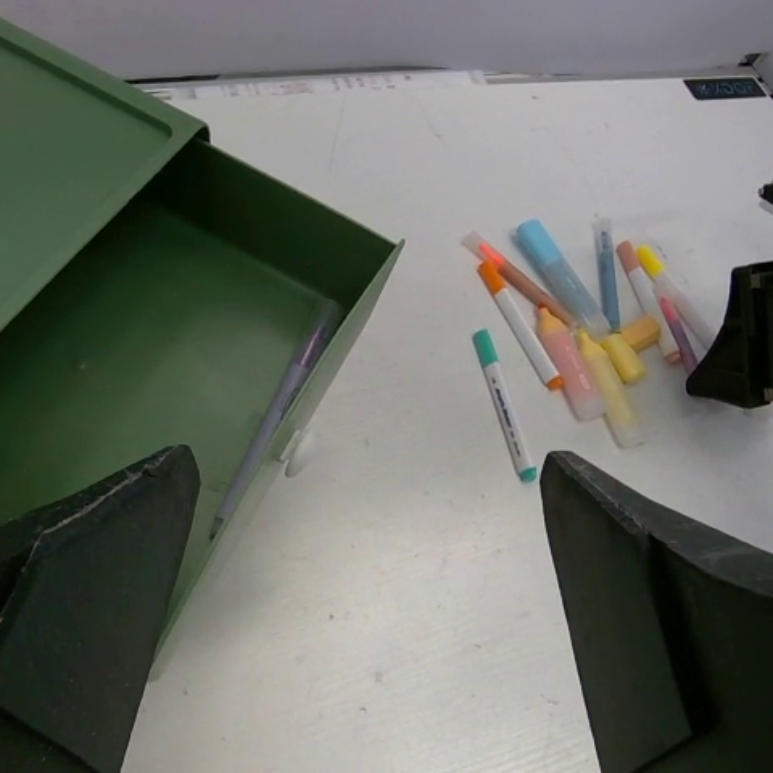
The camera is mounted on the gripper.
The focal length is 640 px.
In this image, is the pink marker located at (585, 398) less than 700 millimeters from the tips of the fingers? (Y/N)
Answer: Y
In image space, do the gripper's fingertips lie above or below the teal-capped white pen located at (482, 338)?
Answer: below
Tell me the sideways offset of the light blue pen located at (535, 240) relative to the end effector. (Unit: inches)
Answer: 5.0 inches to the right
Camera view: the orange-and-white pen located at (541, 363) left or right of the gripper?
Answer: right
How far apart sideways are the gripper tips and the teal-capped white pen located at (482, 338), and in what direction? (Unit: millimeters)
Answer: 76 millimeters to the right
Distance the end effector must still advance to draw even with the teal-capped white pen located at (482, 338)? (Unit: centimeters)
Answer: 26.4 centimeters
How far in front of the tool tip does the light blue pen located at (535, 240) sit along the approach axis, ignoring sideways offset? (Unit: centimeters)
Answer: 36.0 centimeters
